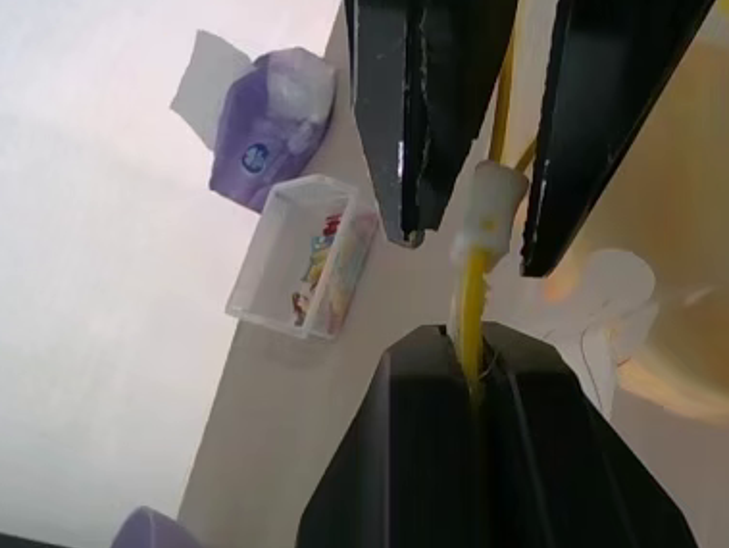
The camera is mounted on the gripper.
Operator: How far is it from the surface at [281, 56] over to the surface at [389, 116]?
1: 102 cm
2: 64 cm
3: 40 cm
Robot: 2
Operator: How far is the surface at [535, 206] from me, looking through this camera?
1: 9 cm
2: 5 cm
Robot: 1
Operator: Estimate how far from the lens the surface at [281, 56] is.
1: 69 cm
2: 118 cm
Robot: 1
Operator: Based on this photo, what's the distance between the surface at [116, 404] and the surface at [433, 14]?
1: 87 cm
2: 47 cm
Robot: 1
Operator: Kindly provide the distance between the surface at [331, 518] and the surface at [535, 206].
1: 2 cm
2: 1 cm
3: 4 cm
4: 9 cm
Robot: 3
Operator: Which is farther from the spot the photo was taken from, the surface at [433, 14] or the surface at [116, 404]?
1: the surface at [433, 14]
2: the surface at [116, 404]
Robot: 2
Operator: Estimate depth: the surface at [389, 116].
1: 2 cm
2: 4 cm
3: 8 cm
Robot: 3
